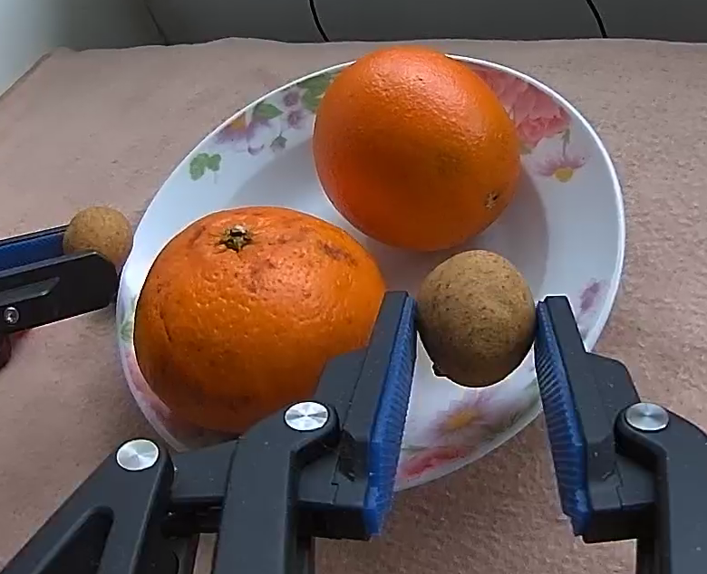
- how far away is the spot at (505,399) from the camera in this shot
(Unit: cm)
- Roughly 13.8 cm
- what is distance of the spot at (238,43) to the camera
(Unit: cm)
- Roughly 34.8 cm
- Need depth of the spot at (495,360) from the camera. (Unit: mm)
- Roughly 114 mm
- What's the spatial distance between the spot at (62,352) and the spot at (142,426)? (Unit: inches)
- Roughly 2.8 in
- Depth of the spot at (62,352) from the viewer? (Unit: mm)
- Roughly 242 mm
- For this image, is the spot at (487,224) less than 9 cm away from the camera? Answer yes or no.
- No
